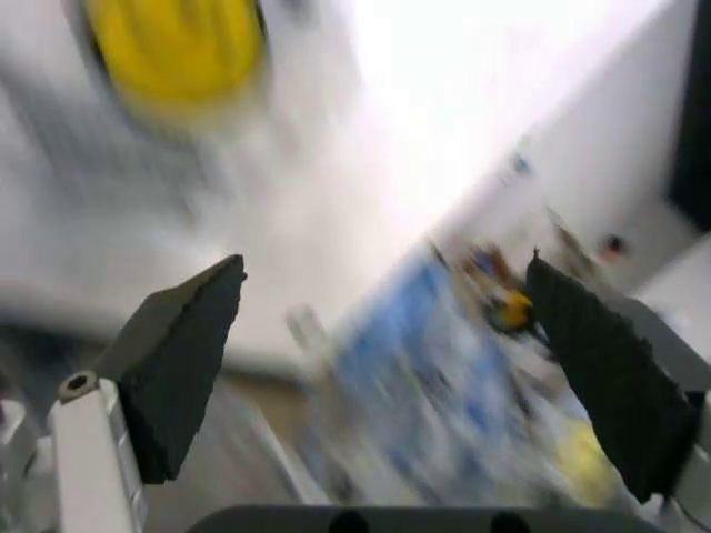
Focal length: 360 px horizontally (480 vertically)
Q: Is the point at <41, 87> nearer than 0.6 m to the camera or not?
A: yes
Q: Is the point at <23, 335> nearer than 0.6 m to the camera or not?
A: yes
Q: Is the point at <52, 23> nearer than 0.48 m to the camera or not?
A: yes
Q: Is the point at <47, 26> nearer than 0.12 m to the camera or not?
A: no
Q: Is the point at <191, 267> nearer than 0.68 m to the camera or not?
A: yes
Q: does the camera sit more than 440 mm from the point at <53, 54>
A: no
